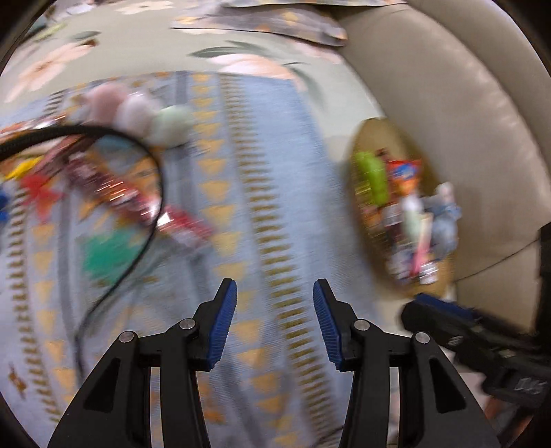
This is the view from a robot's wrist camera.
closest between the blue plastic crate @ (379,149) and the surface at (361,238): Not in frame
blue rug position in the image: (262,193)
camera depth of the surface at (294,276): 20 centimetres
